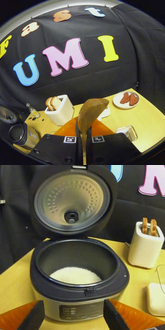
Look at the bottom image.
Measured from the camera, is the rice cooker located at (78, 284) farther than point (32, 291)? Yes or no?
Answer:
No.
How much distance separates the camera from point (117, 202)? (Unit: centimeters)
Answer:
~72.6 cm.
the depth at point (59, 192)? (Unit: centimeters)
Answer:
~31.1 cm.
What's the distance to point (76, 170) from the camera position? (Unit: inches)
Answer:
~10.1 in.
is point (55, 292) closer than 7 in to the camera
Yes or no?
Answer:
No.
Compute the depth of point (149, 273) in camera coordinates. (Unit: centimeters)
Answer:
~52.2 cm.
